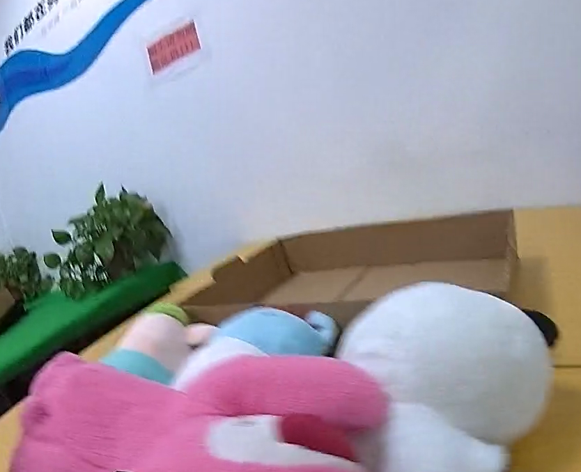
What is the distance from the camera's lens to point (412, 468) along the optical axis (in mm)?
208

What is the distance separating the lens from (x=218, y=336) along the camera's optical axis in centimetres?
39.6

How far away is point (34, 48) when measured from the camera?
169.0 cm

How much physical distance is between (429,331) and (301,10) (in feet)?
3.777

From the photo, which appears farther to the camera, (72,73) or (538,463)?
(72,73)

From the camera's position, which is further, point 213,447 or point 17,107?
point 17,107

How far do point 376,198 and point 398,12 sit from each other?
54.1 cm

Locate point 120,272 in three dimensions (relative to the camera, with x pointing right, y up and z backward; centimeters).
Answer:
(-63.4, -11.0, -151.6)

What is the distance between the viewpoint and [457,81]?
3.298 ft

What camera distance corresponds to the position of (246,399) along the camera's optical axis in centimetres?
24.3

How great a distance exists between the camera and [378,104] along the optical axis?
3.677ft

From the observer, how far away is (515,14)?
2.897ft

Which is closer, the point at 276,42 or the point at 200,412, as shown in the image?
the point at 200,412

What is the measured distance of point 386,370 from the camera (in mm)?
251

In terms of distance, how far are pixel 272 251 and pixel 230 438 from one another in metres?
0.629

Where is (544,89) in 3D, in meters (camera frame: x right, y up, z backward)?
(0.612, 0.413, -0.905)

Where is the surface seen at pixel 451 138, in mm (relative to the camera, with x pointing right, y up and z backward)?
(410, 275, -1056)

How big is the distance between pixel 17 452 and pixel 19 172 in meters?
2.222

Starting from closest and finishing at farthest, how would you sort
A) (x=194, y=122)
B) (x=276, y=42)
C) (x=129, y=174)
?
(x=276, y=42) → (x=194, y=122) → (x=129, y=174)

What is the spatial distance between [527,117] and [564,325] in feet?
2.419

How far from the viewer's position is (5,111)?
1.922 metres

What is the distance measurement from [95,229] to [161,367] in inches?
47.59

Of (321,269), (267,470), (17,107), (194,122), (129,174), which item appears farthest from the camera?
(17,107)
